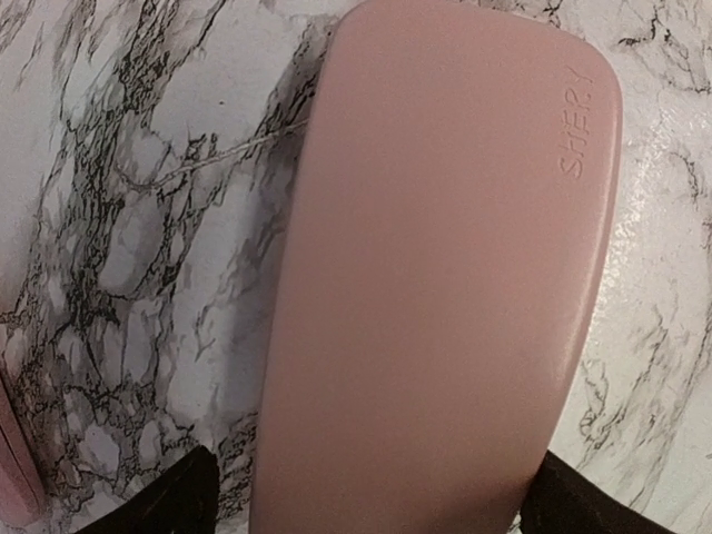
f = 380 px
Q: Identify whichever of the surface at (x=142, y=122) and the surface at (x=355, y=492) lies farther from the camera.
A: The surface at (x=142, y=122)
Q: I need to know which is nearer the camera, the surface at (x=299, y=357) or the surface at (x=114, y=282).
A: The surface at (x=299, y=357)
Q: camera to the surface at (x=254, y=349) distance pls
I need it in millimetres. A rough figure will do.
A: ~111 millimeters
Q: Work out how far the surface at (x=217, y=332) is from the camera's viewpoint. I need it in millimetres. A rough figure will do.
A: ~112 millimeters
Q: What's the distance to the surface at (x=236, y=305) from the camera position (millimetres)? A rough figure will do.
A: ~110 millimeters
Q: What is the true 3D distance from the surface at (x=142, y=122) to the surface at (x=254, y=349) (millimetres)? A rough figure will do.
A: ~88 millimeters
